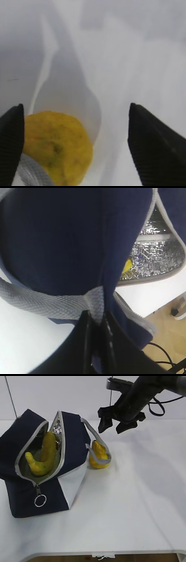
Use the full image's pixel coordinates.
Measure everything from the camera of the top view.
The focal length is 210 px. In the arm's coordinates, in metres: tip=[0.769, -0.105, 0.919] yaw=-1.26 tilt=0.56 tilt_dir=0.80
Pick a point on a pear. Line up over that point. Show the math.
Pear: at (58, 145)
Spot straight below the gripper: (102, 103)
Offset right in the picture ≈ -0.028 m
Offset up in the picture ≈ -0.030 m
Picture right, in the arm's axes = (cos(yaw), sin(yaw)) = (cos(-1.26), sin(-1.26)) = (0.306, -0.952)
Picture up, in the arm's axes = (-sin(yaw), cos(yaw)) = (0.952, 0.306)
Move = offset right × picture right + offset up × picture up = -0.028 × (0.306, -0.952) + (-0.030) × (0.952, 0.306) = (-0.037, 0.017) m
New position = tip + move = (0.769, -0.105) + (-0.037, 0.017) = (0.732, -0.088) m
Distance to move = √((-0.037)² + 0.017²) = 0.041 m
Lined up before the move (within 0.02 m)? 0.041 ≥ 0.02, so no
